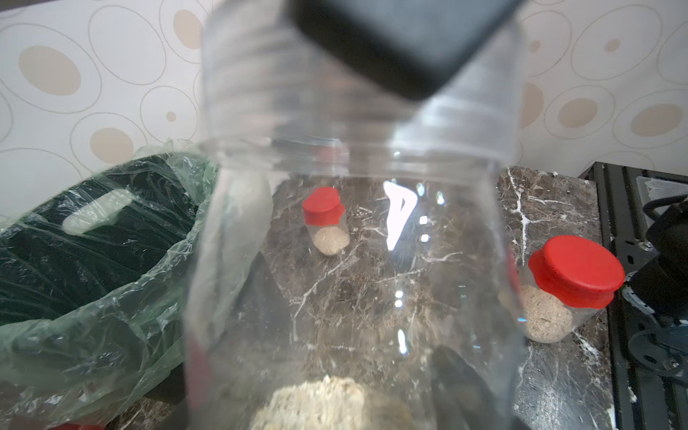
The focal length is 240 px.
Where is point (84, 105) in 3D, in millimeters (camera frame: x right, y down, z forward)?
(-411, -165, 384)

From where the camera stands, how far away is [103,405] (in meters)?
0.17

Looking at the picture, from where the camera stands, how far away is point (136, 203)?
287 mm

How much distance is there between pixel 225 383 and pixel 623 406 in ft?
1.45

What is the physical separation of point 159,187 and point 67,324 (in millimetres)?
190

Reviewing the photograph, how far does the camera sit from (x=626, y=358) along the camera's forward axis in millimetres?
293

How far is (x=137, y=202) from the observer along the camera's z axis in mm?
287

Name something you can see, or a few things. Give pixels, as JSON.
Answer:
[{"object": "open jar", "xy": [354, 242]}]

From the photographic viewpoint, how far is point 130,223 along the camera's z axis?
0.944 feet

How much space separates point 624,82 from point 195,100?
2.744 ft

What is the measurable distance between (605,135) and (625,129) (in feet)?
0.09

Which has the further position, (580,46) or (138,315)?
(580,46)

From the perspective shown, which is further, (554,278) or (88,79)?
(88,79)

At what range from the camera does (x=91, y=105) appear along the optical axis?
391mm

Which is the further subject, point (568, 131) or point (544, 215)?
point (568, 131)

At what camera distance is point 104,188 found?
26.4 cm

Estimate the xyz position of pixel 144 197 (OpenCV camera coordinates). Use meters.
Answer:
(-0.238, -0.020, 0.290)

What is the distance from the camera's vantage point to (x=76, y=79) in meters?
0.37
